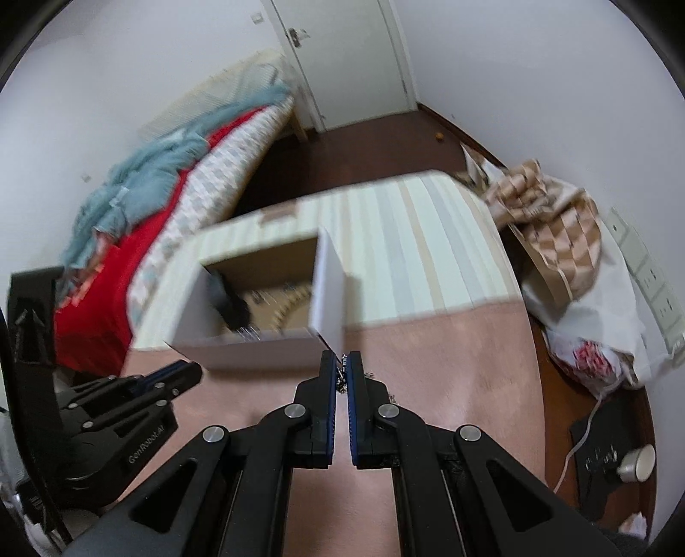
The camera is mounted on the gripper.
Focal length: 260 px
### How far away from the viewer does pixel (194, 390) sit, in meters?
0.279 meters.

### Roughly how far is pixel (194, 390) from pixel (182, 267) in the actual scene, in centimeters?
28.1 centimeters.

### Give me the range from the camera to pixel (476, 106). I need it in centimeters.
98.0 centimeters.

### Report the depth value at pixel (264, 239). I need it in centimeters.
42.1 centimeters.

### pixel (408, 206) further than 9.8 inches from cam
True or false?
True.

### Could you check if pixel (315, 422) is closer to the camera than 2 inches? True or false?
False.

